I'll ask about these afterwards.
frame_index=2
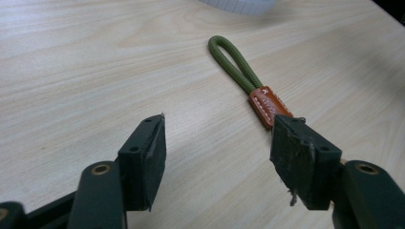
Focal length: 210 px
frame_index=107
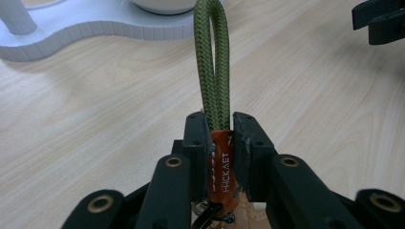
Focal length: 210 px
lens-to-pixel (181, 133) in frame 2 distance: 0.14 meters
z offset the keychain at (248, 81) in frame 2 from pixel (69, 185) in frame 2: 0.07 meters
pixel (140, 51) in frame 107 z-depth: 0.20 meters
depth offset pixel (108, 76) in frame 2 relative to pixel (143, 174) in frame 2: 0.08 meters
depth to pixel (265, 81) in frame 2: 0.19 meters
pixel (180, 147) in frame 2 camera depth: 0.13 meters
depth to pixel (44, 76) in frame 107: 0.17 meters
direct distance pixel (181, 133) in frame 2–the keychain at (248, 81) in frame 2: 0.08 meters
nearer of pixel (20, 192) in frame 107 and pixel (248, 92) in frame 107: pixel (20, 192) in frame 107
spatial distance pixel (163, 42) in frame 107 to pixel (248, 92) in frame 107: 0.10 meters
